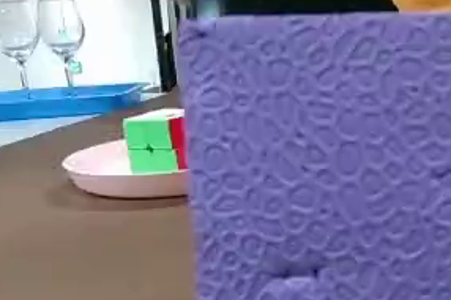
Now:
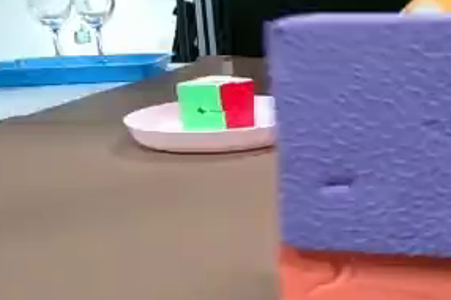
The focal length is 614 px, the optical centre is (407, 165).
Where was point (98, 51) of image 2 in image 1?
[68, 83]
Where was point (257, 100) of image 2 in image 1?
hidden
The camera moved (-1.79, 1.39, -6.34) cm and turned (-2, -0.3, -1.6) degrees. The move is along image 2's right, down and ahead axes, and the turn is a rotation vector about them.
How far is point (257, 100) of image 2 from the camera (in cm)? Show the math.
In image 1: hidden, so can't triangulate
Estimated depth ≈ 62.5 cm
